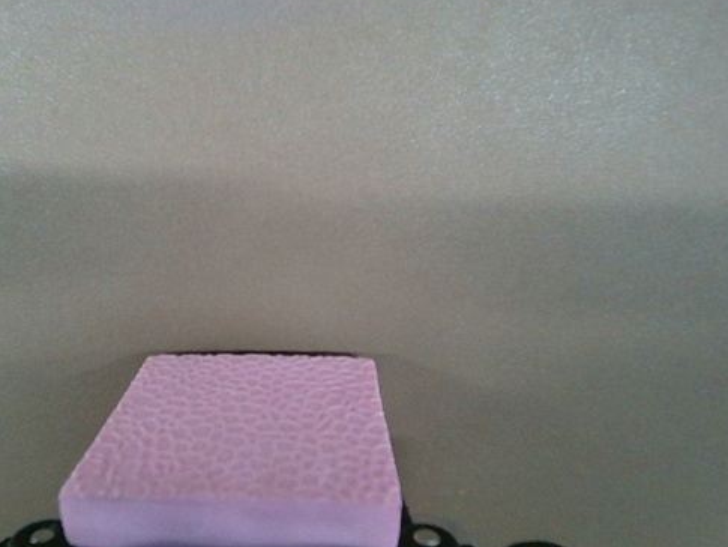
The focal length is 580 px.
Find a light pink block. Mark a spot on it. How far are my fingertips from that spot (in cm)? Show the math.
Where the fingertips would meet: at (254, 498), depth ≈ 16.4 cm
Light pink block: at (224, 451), depth ≈ 11.1 cm
Forward = object depth - fingertip depth = 11.1 - 16.4 = -5.3 cm
Right of the fingertips ≈ -0.2 cm
Down from the fingertips ≈ -2.9 cm
Total distance = sqrt(forward^2 + right^2 + down^2) = sqrt((-5.3)^2 + (-0.2)^2 + (-2.9)^2) = 6.0 cm
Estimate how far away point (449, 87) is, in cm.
14.3
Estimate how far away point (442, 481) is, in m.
0.167
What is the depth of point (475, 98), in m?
0.143
